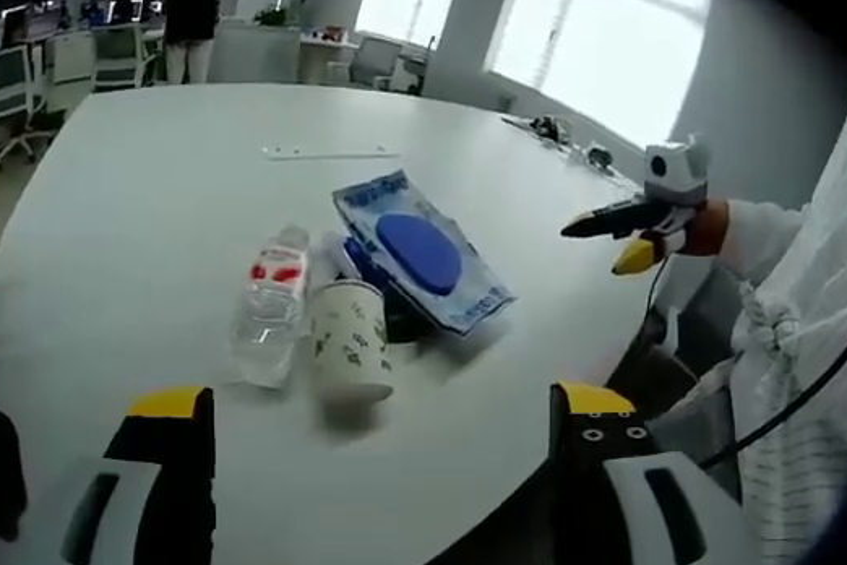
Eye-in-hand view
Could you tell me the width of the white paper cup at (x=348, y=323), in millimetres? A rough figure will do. 53 millimeters.
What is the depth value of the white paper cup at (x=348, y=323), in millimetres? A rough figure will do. 238 millimeters.
